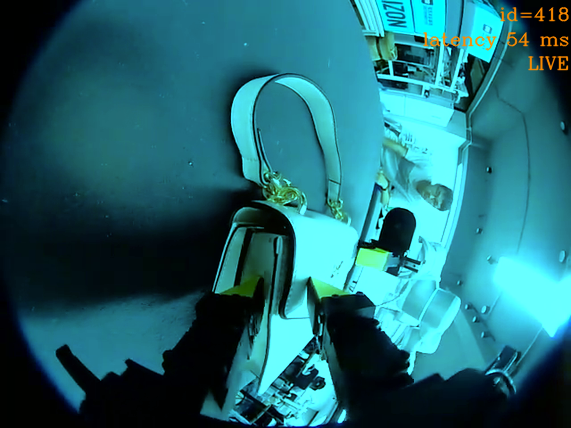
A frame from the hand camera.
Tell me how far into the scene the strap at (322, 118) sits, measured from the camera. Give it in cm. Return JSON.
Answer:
{"value_cm": 15.3}
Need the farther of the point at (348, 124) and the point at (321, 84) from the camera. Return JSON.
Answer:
{"value": "point at (348, 124)"}
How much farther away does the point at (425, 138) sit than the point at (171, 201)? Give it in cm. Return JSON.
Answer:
{"value_cm": 351.3}
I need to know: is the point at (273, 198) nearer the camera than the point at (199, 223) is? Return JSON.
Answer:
{"value": false}
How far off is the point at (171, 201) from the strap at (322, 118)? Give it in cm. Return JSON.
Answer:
{"value_cm": 14.1}
